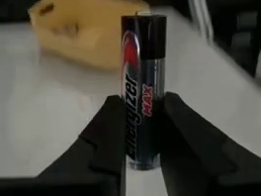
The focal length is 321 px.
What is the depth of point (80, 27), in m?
0.497
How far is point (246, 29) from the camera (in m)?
0.646
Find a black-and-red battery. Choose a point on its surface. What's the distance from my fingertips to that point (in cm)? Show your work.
Where the fingertips would meet: pixel (140, 111), depth ~ 11.0 cm
Black-and-red battery: pixel (144, 76), depth ~ 9.4 cm
Ahead = object depth - fingertip depth = 9.4 - 11.0 = -1.6 cm
Right of the fingertips ~ 0.0 cm
Down from the fingertips ~ -1.3 cm
Straight-line distance = sqrt(ahead**2 + right**2 + down**2) = sqrt((-1.6)**2 + 0.0**2 + (-1.3)**2) = 2.1 cm
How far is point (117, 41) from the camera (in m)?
0.384
